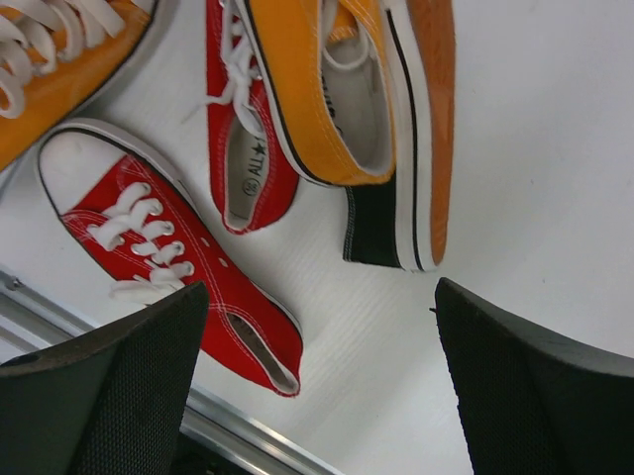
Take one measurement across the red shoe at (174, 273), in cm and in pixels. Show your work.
Actual size ≈ 23.0 cm
Opposite edges: (58, 127), (265, 387)
Size in the image = √((265 − 58)² + (387 − 127)²) = 332 px
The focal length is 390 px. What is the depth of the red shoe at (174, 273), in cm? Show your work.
Distance = focal length × actual size ÷ size in the image = 390 × 23.0 ÷ 332 = 27.0 cm
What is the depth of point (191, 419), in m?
0.35
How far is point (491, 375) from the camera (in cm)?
9.8
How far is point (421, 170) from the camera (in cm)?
24.9
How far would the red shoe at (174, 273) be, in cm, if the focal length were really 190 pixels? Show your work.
Distance = focal length × actual size ÷ size in the image = 190 × 23.0 ÷ 332 = 13.2 cm
